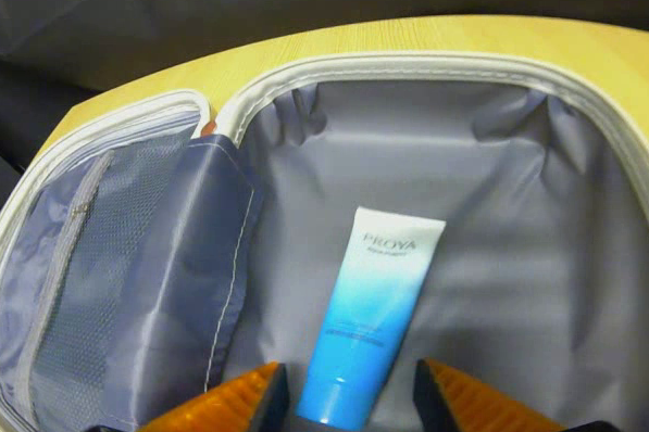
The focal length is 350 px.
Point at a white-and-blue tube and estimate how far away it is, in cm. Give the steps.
Position in the image: (371, 315)
Edge pixels: (328, 306), (407, 330)
Span in pixels = √((407 - 328)² + (330 - 306)²) = 83 px
Actual span ≈ 3.7 cm
Depth = focal length · actual span / span in pixels = 350 · 3.7 / 83 = 15.6 cm
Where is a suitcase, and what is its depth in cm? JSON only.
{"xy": [648, 186], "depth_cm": 11.9}
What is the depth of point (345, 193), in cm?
20.5
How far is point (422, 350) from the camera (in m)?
0.15
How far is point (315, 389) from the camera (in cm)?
13.1
